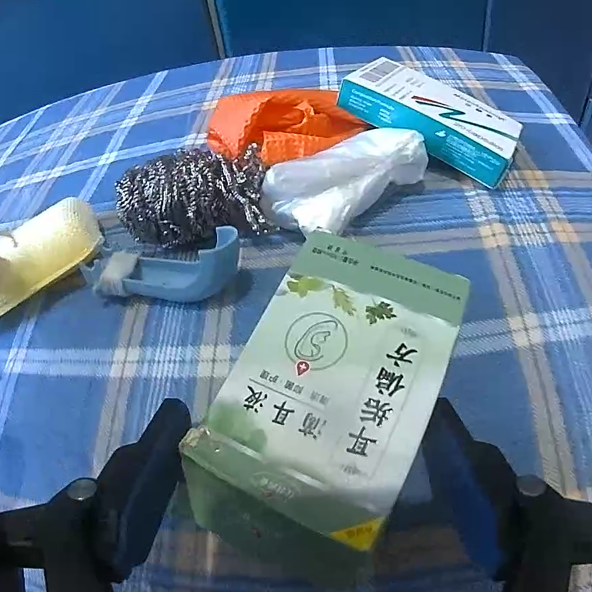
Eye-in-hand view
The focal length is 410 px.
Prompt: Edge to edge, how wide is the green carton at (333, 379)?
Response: Something like 2.1 inches.

